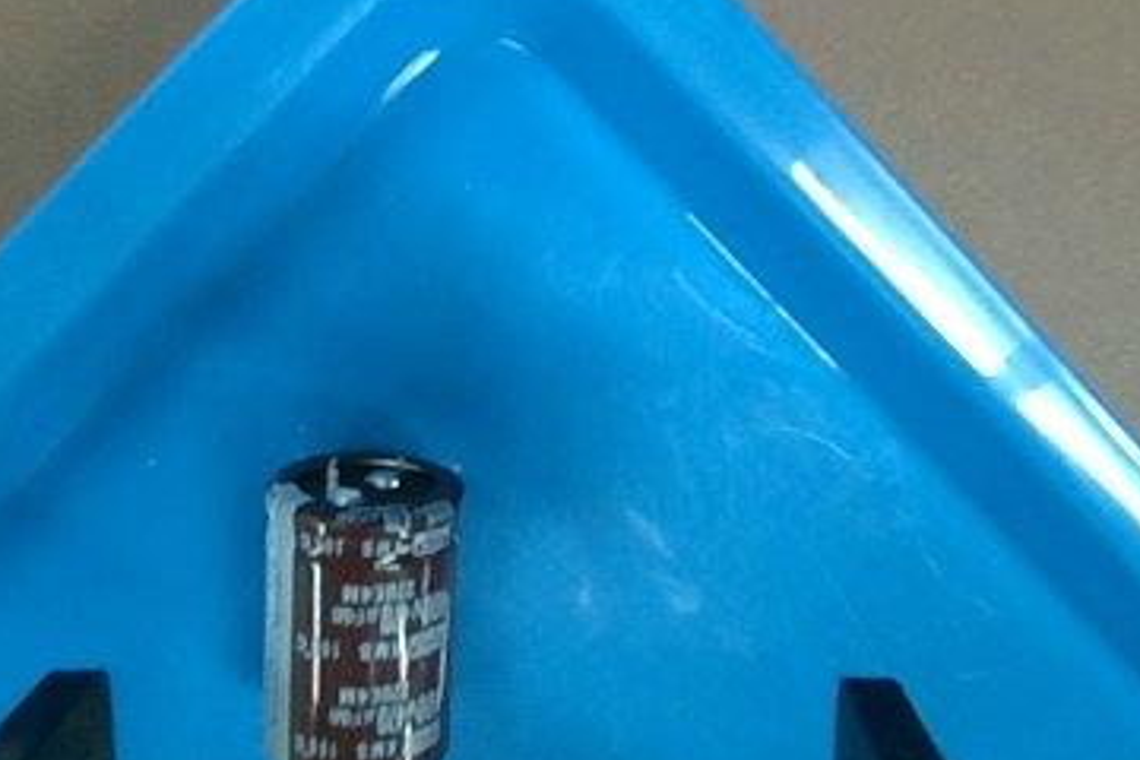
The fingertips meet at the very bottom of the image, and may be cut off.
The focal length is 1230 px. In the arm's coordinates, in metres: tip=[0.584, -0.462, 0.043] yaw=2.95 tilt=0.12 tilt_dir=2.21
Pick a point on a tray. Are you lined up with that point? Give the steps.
Tray: pixel (489, 201)
Spot straight below the gripper: (467, 598)
Error right in the picture ≈ 0.005 m
Error up in the picture ≈ 0.068 m
Picture right, in the arm's axes = (cos(yaw), sin(yaw)) = (cos(2.95), sin(2.95)) = (-0.982, 0.190)
Picture up, in the arm's axes = (-sin(yaw), cos(yaw)) = (-0.190, -0.982)
Move = error right × picture right + error up × picture up = 0.005 × (-0.982, 0.190) + 0.068 × (-0.190, -0.982) = (-0.018, -0.066) m
Target = tip + move = (0.584, -0.462) + (-0.018, -0.066) = (0.566, -0.528) m
Length of the move = √((-0.018)² + (-0.066)²) = 0.068 m
Lined up (within 0.02 m)? 0.068 ≥ 0.02, so no
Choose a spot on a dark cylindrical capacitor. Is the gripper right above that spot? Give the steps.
Dark cylindrical capacitor: pixel (362, 527)
Spot straight below the gripper: (467, 598)
Error right in the picture ≈ -0.015 m
Error up in the picture ≈ 0.025 m
Picture right, in the arm's axes = (cos(yaw), sin(yaw)) = (cos(2.95), sin(2.95)) = (-0.982, 0.190)
Picture up, in the arm's axes = (-sin(yaw), cos(yaw)) = (-0.190, -0.982)
Move = error right × picture right + error up × picture up = -0.015 × (-0.982, 0.190) + 0.025 × (-0.190, -0.982) = (0.010, -0.027) m
Target = tip + move = (0.584, -0.462) + (0.010, -0.027) = (0.594, -0.489) m
Length of the move = √(0.010² + (-0.027)²) = 0.029 m
Lined up (within 0.02 m)? 0.029 ≥ 0.02, so no
